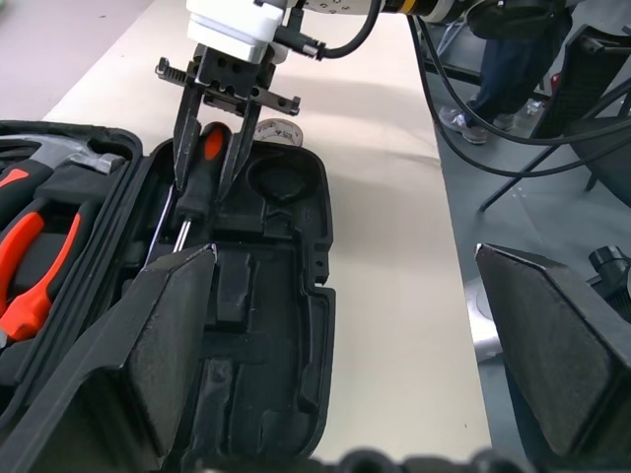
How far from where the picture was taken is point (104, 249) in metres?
0.240

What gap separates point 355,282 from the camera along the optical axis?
279mm

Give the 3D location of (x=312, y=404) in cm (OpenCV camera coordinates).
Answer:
(-0.1, 8.6, 20.0)

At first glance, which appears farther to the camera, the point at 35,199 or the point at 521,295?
the point at 35,199

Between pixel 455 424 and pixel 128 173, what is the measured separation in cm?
27.5

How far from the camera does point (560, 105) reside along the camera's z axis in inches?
46.41

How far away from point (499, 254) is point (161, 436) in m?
0.081

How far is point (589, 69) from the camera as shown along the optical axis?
1098mm

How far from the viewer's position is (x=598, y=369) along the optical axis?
0.061m

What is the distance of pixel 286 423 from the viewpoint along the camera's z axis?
202mm

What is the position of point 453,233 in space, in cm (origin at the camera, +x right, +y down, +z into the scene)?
(11.5, -0.5, 32.2)

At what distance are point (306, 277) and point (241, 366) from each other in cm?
6.5

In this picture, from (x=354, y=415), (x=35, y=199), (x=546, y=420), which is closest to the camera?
(x=546, y=420)

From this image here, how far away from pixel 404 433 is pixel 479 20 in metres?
0.277

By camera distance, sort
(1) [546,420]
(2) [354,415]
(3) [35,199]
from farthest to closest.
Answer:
(3) [35,199] → (2) [354,415] → (1) [546,420]

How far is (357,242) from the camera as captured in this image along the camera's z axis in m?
0.304

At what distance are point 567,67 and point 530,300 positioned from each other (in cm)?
133.1

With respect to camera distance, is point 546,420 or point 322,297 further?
point 322,297

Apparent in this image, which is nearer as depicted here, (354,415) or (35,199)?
(354,415)

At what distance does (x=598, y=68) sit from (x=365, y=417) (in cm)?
131.4

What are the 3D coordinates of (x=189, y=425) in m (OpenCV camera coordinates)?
(-0.061, 0.092, 0.189)

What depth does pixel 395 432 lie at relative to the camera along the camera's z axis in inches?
8.55

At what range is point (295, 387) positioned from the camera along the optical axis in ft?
0.709
